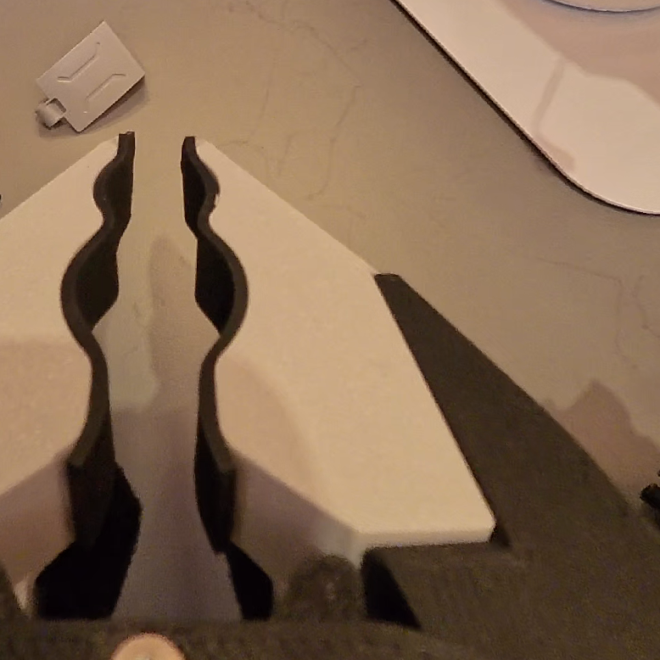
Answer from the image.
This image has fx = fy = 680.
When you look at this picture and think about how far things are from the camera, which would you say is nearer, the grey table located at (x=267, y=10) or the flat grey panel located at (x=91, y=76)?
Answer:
flat grey panel
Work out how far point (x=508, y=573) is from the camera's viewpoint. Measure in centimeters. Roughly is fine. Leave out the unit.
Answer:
7
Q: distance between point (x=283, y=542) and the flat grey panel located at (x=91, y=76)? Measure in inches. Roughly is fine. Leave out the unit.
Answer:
8
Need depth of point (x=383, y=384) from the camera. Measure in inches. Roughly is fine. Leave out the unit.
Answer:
3
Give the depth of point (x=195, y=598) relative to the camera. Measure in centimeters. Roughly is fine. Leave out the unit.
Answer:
18
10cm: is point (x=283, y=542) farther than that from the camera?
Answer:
no
